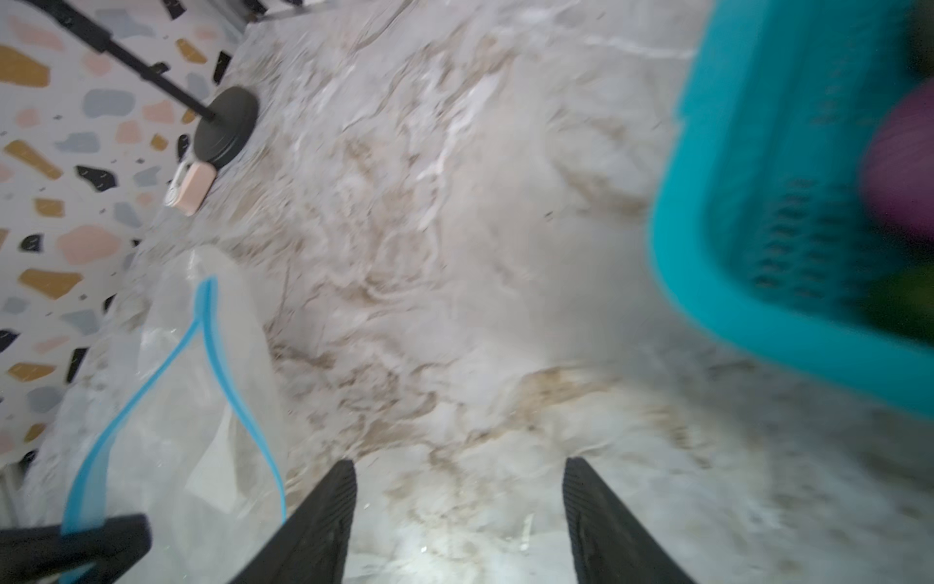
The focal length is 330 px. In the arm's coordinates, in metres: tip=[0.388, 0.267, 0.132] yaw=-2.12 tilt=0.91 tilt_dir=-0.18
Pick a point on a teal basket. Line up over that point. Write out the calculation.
Teal basket: pixel (770, 250)
Going straight down, the gripper lands at: (539, 447)
Error right in the image ≈ 0.128 m
Error up in the image ≈ 0.090 m
Image right, in the arm's axes = (cos(yaw), sin(yaw)) = (cos(-2.12), sin(-2.12)) = (-0.522, -0.853)
Image up, in the arm's axes = (-sin(yaw), cos(yaw)) = (0.853, -0.522)
Move = error right * image right + error up * image up = 0.128 * (-0.522, -0.853) + 0.090 * (0.853, -0.522) = (0.010, -0.156) m
Target = tip + move = (0.388, 0.267) + (0.010, -0.156) = (0.398, 0.111) m
Distance to move = sqrt(0.010^2 + (-0.156)^2) = 0.156 m
Lined up before the move (within 0.02 m)? 0.156 >= 0.02, so no
